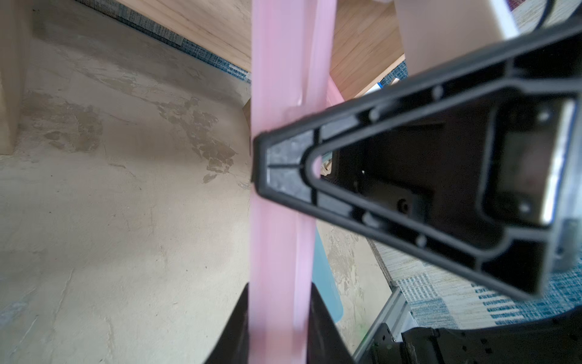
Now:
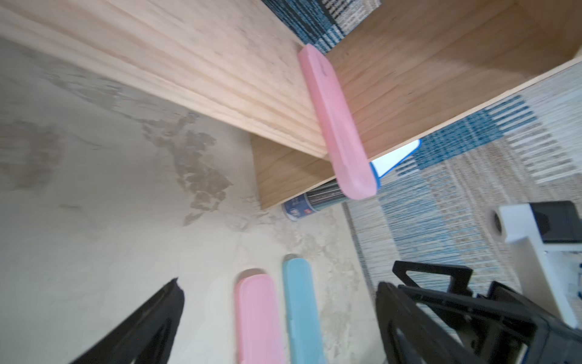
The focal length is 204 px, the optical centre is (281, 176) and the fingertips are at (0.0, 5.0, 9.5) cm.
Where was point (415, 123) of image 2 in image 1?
[377, 66]
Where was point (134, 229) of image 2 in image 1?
[167, 183]
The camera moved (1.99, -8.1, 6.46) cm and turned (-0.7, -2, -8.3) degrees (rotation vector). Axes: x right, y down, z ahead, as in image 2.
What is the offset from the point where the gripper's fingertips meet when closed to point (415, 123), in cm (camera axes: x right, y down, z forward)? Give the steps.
Same point in image 1: (377, 66)
Lens distortion: small, but non-square pixels can throw off triangulation
Depth ≈ 25.1 cm
Right of the camera ≈ 16.6 cm
Down from the camera ≈ -6.2 cm
Offset = (right, down, depth) - fingertips = (16.6, -6.2, 25.1) - (0.0, 5.0, 9.5) = (16.6, -11.2, 15.6) cm
Would closing now pinch that exact spot? no
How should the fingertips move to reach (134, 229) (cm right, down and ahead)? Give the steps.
Same point in image 1: (167, 183)
Lens distortion: small
Without the rotation = (167, 183) rotated by (0.7, 2, 8.3) degrees = (176, 165)
Disparity in y = 165 - 229 = -64 px
Pixels from centre = 165 - 176 = -11 px
Depth = (focal length × move down - pixels from centre × move ahead) / disparity = (204 × (-8.1) - (-11) × 6.46) / (-64) = (-1652.4 - (-71.06)) / (-64) = -1581.34 / (-64) = 24.7 cm
Right of the camera ≈ -17.9 cm
Down from the camera ≈ 6.0 cm
Offset = (right, down, depth) - fingertips = (-17.9, 6.0, 24.7) - (0.0, 5.0, 9.5) = (-17.9, 1.0, 15.2) cm
Would closing now pinch that exact spot? no
